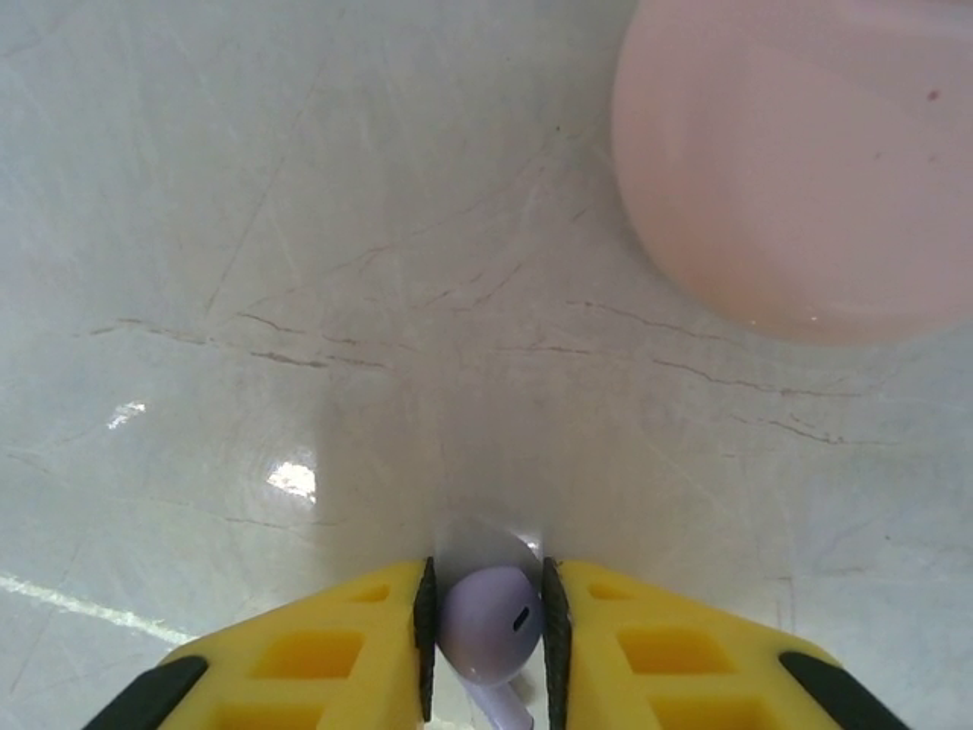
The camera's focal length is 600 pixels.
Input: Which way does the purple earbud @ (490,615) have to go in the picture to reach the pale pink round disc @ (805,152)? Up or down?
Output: up
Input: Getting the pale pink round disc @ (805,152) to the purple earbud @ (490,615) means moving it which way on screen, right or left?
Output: left
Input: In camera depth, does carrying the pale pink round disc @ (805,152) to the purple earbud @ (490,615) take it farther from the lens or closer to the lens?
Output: farther
